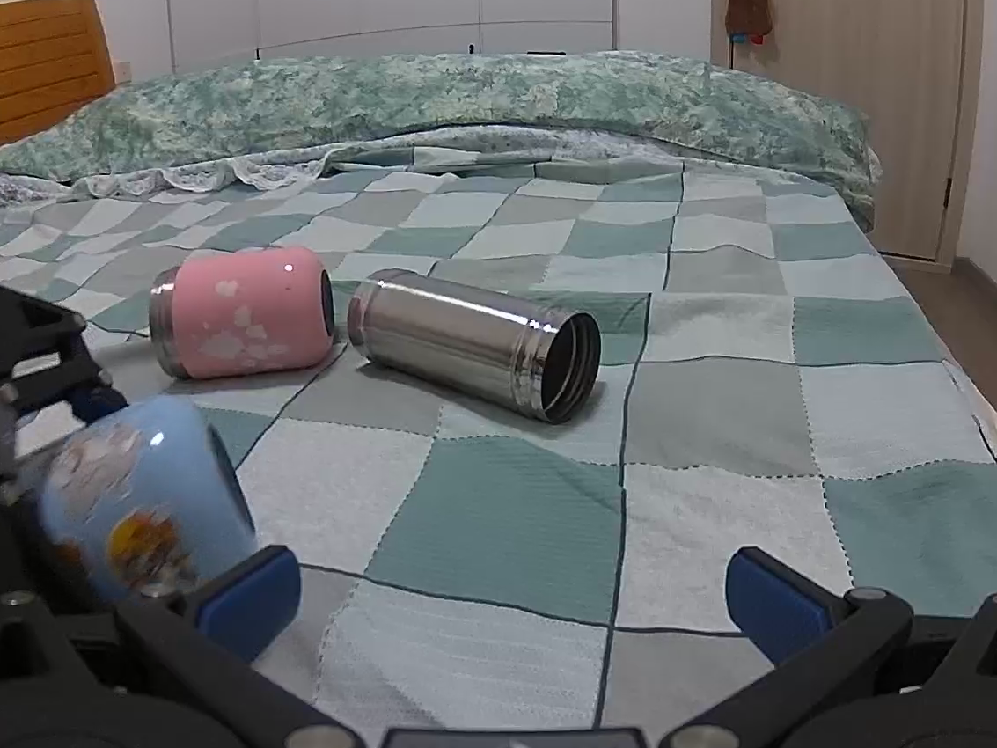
Is the width of the steel cup at (475,342) larger than 100 millimeters? Format: JSON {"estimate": false}
Pick the steel cup at (475,342) as your reference: is the pink cup at (242,311) to the left or to the right in the frame? Format: JSON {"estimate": "left"}
